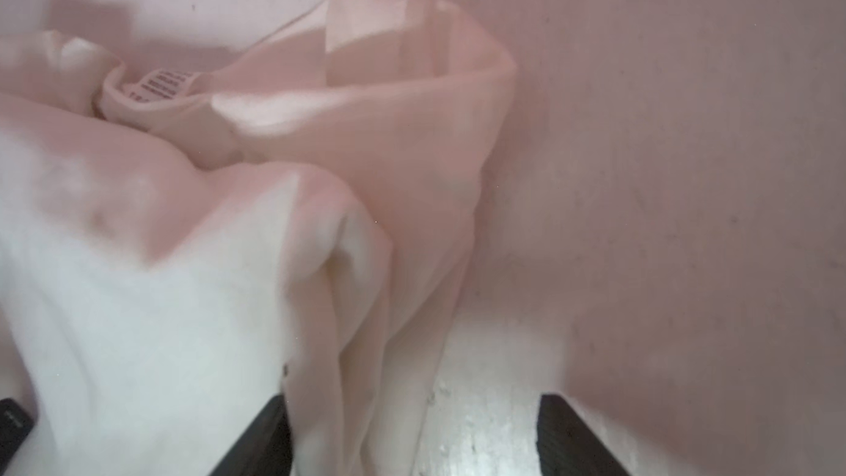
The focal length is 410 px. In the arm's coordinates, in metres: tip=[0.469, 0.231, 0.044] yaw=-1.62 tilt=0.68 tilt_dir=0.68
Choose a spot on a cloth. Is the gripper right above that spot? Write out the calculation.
Cloth: at (170, 324)
Spot straight below the gripper: (450, 373)
Error right in the image ≈ -0.064 m
Error up in the image ≈ 0.016 m
Image right, in the arm's axes = (cos(yaw), sin(yaw)) = (cos(-1.62), sin(-1.62)) = (-0.049, -0.999)
Image up, in the arm's axes = (-sin(yaw), cos(yaw)) = (0.999, -0.049)
Move = error right * image right + error up * image up = -0.064 * (-0.049, -0.999) + 0.016 * (0.999, -0.049) = (0.019, 0.063) m
New position = tip + move = (0.469, 0.231) + (0.019, 0.063) = (0.488, 0.294) m
Length of the move = sqrt(0.019^2 + 0.063^2) = 0.066 m
Lined up (within 0.02 m)? 0.066 >= 0.02, so no
